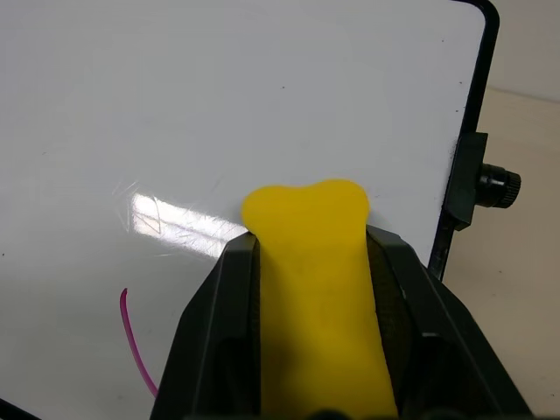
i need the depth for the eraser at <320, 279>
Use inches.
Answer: Maybe 3.6 in.
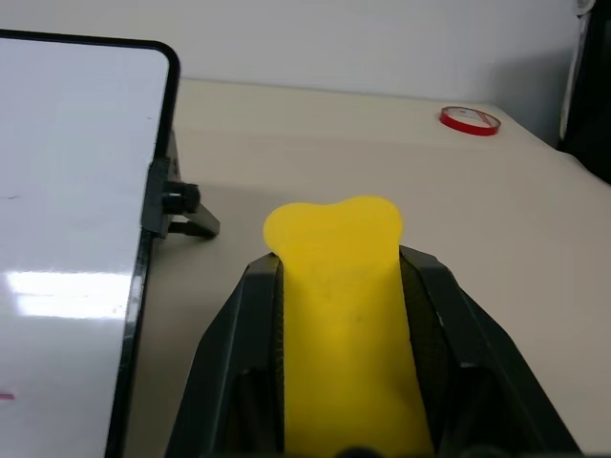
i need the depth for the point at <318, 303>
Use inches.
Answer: Maybe 3.5 in.
